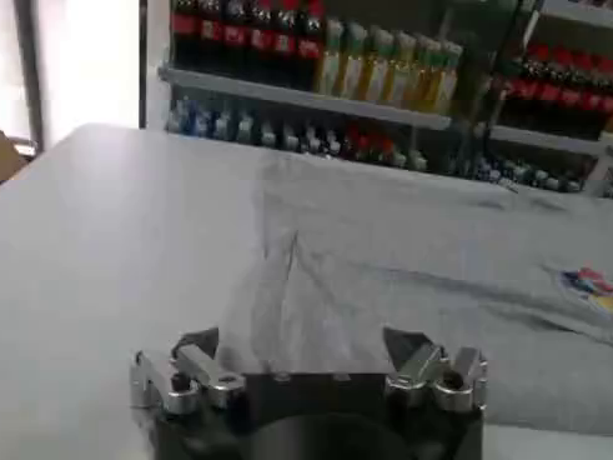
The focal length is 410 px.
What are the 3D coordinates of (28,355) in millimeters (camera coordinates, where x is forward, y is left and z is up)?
(196, 140, -63)

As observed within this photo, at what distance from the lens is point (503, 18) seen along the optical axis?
1133 millimetres

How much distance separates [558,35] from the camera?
1.54m

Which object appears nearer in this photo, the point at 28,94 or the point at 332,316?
the point at 332,316

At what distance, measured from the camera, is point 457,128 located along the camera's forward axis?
1291mm

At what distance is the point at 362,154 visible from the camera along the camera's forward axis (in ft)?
4.33

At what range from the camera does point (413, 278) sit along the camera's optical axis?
33.5cm

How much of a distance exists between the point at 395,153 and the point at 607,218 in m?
0.86

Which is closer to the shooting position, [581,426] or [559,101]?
[581,426]

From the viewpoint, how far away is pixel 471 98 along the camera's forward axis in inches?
48.87

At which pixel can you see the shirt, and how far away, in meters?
(403, 270), 0.342 meters

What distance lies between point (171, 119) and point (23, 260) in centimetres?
110.6

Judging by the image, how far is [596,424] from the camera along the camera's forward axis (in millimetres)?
240

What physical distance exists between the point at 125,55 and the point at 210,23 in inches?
30.10

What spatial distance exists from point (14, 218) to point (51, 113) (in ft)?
5.92

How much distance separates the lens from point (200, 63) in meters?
1.19

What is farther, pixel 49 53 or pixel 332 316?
pixel 49 53

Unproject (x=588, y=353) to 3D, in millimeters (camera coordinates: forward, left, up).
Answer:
(298, -196, -86)
